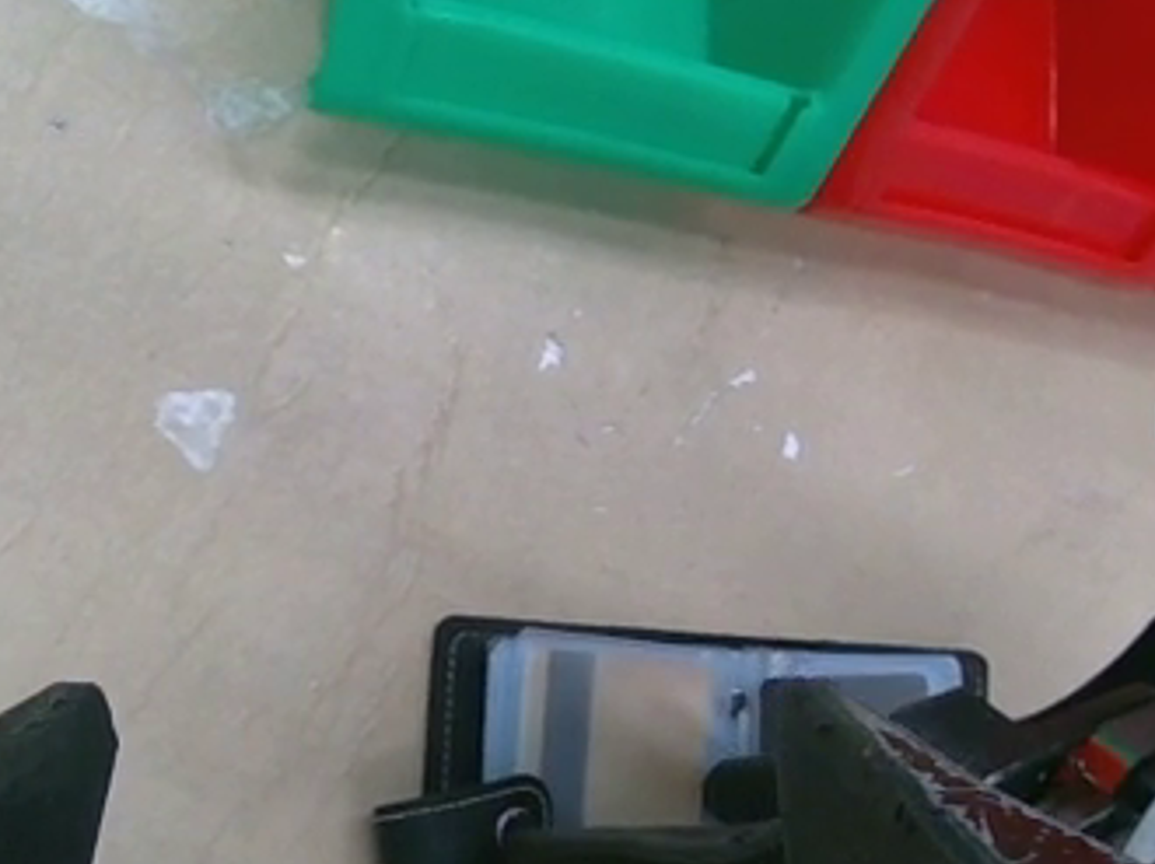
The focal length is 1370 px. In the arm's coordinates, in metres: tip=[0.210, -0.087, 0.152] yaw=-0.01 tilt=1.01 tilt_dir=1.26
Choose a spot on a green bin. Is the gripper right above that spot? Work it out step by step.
Green bin: at (694, 15)
Going straight down, the gripper lands at: (162, 677)
Error right in the image ~ 0.124 m
Error up in the image ~ 0.163 m
Image right, in the arm's axes = (cos(yaw), sin(yaw)) = (cos(-0.01), sin(-0.01)) = (1.000, -0.010)
Image up, in the arm's axes = (-sin(yaw), cos(yaw)) = (0.010, 1.000)
Move = error right * image right + error up * image up = 0.124 * (1.000, -0.010) + 0.163 * (0.010, 1.000) = (0.126, 0.162) m
New position = tip + move = (0.210, -0.087) + (0.126, 0.162) = (0.336, 0.075) m
Distance to move = sqrt(0.126**2 + 0.162**2) = 0.205 m
Lined up (within 0.02 m)? 0.205 >= 0.02, so no
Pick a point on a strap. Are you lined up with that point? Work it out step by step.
Strap: at (439, 841)
Going straight down, the gripper lands at: (162, 677)
Error right in the image ~ 0.052 m
Error up in the image ~ -0.032 m
Image right, in the arm's axes = (cos(yaw), sin(yaw)) = (cos(-0.01), sin(-0.01)) = (1.000, -0.010)
Image up, in the arm's axes = (-sin(yaw), cos(yaw)) = (0.010, 1.000)
Move = error right * image right + error up * image up = 0.052 * (1.000, -0.010) + (-0.032) * (0.010, 1.000) = (0.052, -0.033) m
New position = tip + move = (0.210, -0.087) + (0.052, -0.033) = (0.262, -0.120) m
Distance to move = sqrt(0.052**2 + (-0.033)**2) = 0.062 m
Lined up (within 0.02 m)? 0.062 >= 0.02, so no
